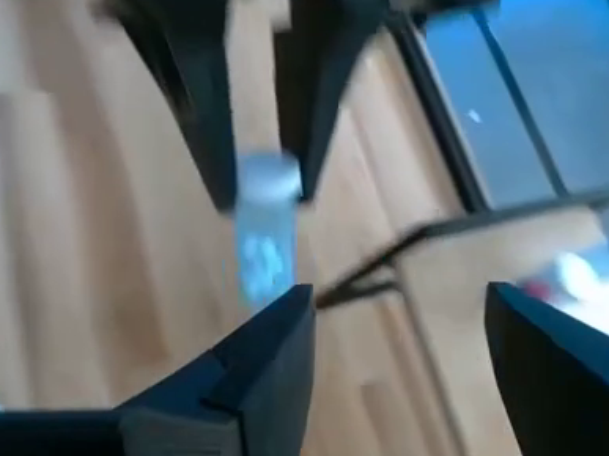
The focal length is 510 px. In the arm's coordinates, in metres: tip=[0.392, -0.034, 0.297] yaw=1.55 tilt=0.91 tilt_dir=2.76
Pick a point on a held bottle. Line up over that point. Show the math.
Held bottle: at (268, 231)
Where the gripper would land: (198, 421)
Gap right in the picture ≈ -0.018 m, after correcting for the viewing angle (in raw pixels, the point is right of the landing spot)
Gap up in the picture ≈ 0.041 m
Picture right, in the arm's axes = (cos(yaw), sin(yaw)) = (cos(1.55), sin(1.55)) = (0.021, 1.000)
Picture up, in the arm's axes = (-sin(yaw), cos(yaw)) = (-1.000, 0.021)
Move = gap right * picture right + gap up * picture up = -0.018 * (0.021, 1.000) + 0.041 * (-1.000, 0.021) = (-0.041, -0.017) m
Target = tip + move = (0.392, -0.034) + (-0.041, -0.017) = (0.351, -0.051) m
Length of the move = sqrt((-0.041)^2 + (-0.017)^2) = 0.044 m
Lined up before moving (within 0.02 m)? 0.044 >= 0.02, so no
